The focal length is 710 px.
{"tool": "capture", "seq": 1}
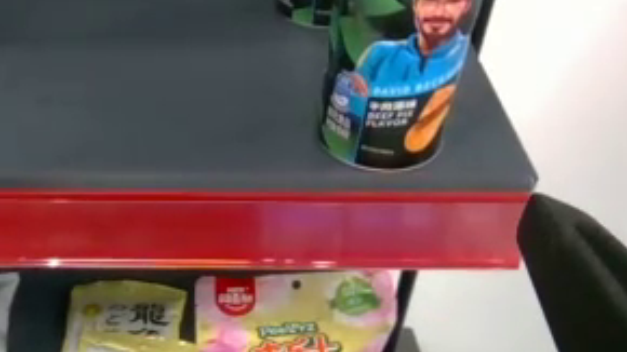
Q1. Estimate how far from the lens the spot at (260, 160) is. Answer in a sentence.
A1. The camera is separated from the spot at (260, 160) by 37.4 cm.

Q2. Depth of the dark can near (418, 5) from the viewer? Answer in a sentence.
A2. The distance between the lens and the dark can near (418, 5) is 32.3 cm.

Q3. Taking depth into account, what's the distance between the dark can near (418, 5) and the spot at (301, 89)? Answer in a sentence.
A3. Going straight from the dark can near (418, 5) to the spot at (301, 89) covers 12.2 cm.

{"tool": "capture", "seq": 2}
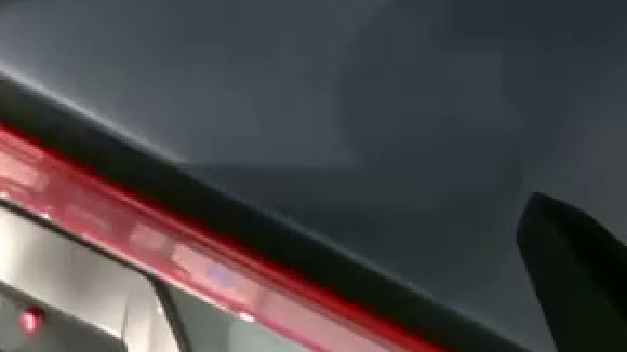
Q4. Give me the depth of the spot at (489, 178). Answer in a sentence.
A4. The spot at (489, 178) has a depth from the camera of 17.5 cm.

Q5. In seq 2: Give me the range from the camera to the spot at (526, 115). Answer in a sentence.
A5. The picture puts the spot at (526, 115) at a depth of 17.7 cm.

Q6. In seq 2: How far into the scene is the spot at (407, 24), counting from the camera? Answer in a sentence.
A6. Seen from the camera, the spot at (407, 24) lies at a depth of 17.1 cm.

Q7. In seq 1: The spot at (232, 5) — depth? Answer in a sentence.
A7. As far as I can tell, the spot at (232, 5) is 50.5 cm from the camera.

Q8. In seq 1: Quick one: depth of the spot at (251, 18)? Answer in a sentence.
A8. The spot at (251, 18) appears at a camera distance of 49.3 cm.

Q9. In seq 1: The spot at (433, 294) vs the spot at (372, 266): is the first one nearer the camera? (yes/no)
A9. No.

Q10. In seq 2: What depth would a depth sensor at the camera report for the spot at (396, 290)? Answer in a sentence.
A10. Looking through the camera, the spot at (396, 290) is about 17.0 cm away.

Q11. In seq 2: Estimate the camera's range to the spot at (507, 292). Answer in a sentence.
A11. The z-distance from the camera to the spot at (507, 292) is 17.5 cm.

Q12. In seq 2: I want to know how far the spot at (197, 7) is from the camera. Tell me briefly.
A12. The depth of the spot at (197, 7) is 16.0 cm.

